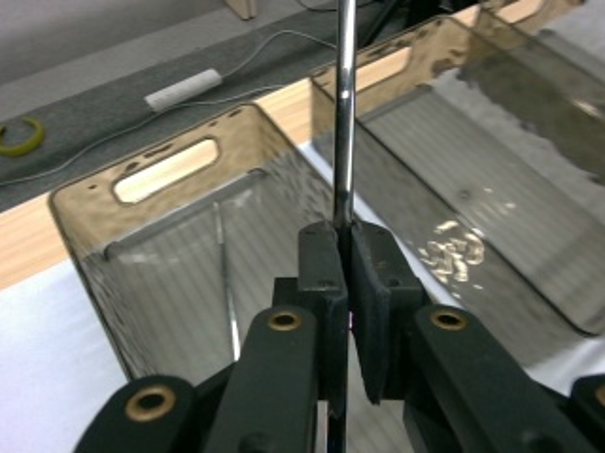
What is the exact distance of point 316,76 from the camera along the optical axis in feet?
1.071

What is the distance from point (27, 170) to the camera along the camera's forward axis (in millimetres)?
1251

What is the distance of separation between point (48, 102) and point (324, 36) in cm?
103.4

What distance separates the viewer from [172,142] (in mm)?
292

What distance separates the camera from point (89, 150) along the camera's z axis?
1294mm

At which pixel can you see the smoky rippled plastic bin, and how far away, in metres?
(515,180), 0.358 metres

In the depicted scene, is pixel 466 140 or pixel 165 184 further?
pixel 466 140

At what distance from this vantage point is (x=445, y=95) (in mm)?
414

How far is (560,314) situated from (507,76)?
22.1cm

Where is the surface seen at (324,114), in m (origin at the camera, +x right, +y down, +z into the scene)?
(0.018, -0.091, 0.333)

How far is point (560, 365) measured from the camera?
275mm

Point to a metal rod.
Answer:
(343, 104)

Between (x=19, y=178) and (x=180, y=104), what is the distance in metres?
0.538

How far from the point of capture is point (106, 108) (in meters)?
1.396

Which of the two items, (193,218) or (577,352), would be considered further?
(193,218)

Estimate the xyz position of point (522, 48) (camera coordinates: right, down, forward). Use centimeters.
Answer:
(18.5, -15.0, 34.0)

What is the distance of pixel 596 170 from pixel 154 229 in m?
0.354

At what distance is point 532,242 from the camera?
1.064ft
